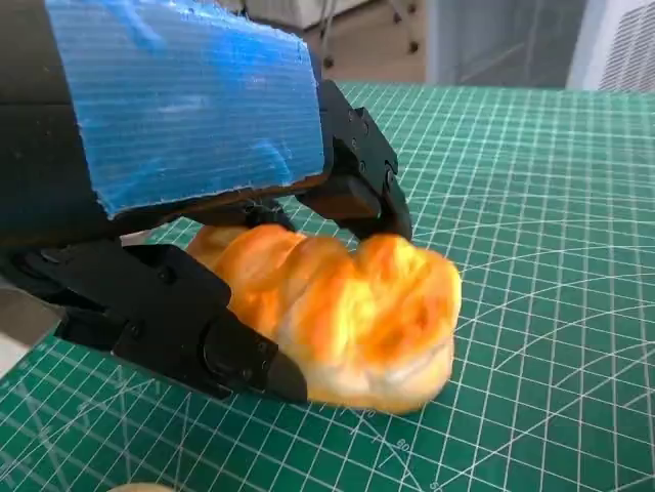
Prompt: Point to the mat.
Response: (532, 185)

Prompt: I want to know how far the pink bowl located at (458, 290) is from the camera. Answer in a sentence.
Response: I can't see the pink bowl here.

